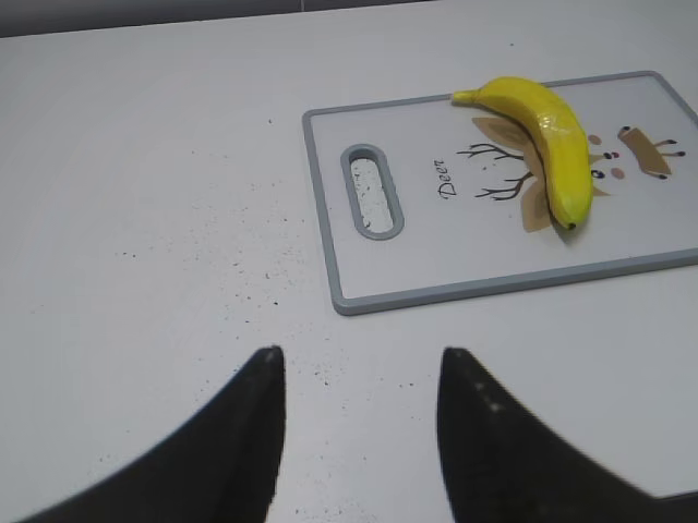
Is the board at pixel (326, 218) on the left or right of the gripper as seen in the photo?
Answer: Left.
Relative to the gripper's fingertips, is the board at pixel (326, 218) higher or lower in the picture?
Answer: Higher.
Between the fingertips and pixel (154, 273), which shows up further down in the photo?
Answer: The fingertips.
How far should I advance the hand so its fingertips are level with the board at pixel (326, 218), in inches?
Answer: ~11.6 in.
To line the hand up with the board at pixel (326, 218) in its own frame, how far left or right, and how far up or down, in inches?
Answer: 0.9 in to the left, then 2.1 in down.
